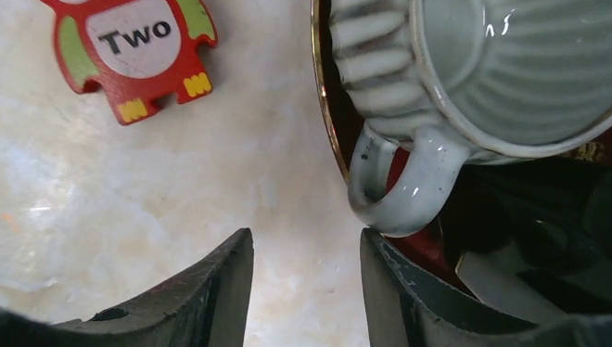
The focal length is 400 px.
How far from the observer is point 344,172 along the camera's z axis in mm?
160

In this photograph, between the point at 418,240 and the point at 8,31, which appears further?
the point at 418,240

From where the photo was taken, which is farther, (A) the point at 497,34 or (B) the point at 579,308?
(A) the point at 497,34

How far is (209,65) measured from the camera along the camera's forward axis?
16.7cm

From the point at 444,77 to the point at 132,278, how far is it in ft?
0.557

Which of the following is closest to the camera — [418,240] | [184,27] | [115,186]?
[184,27]

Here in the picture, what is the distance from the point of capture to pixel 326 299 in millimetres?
202

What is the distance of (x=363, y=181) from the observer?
15.4 centimetres

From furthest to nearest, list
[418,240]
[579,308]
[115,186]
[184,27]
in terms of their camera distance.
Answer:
1. [418,240]
2. [115,186]
3. [184,27]
4. [579,308]

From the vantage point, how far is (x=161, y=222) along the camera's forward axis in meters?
0.176

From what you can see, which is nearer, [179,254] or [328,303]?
[179,254]

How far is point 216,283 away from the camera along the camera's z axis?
0.303ft

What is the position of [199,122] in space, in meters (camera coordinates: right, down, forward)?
(-0.045, -0.021, 0.171)

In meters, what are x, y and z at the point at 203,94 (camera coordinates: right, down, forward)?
(-0.038, -0.030, 0.152)

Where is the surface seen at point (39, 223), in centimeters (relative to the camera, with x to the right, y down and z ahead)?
(-10.9, 2.0, 16.6)

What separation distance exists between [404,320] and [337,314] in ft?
0.438

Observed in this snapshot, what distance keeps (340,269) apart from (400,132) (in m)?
0.094

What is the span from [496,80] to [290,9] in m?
0.094

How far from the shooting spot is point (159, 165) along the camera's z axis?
17.1 centimetres

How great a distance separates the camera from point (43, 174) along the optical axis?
0.532 feet

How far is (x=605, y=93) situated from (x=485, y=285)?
0.077 metres

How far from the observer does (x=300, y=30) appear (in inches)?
6.78

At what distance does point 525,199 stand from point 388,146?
0.176 ft
